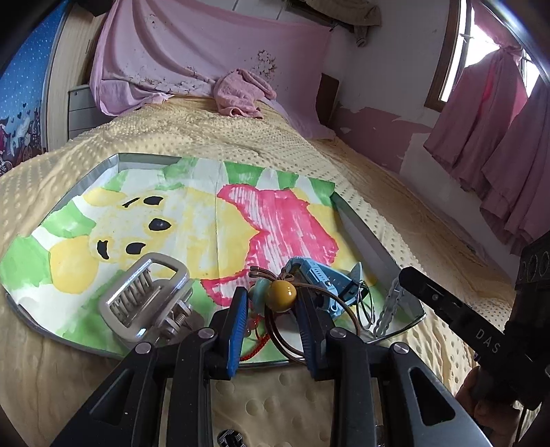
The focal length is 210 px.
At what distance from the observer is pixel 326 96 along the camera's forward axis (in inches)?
54.97

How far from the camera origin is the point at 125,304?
3.78 inches

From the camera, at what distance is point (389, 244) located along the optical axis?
12.47 inches

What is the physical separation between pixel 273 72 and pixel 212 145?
1.255 metres

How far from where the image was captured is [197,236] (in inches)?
7.71

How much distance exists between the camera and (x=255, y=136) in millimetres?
618

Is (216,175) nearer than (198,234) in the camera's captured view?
No

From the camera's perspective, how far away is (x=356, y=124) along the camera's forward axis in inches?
51.68

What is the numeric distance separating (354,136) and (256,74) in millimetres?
846

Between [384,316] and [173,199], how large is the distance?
0.829 feet

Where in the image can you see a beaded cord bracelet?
[280, 292]

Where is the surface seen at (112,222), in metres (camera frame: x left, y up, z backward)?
(0.158, 0.016, -0.167)

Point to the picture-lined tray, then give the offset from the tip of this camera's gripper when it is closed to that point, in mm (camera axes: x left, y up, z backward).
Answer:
(361, 236), offset (-122, 39, -140)

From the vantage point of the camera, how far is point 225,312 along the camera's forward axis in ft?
0.309

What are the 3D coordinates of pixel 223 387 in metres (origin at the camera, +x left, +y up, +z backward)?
(0.028, -0.086, -0.099)

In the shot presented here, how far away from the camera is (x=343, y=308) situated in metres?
0.142

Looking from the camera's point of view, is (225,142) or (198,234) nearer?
(198,234)

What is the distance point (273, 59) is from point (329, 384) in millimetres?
1724
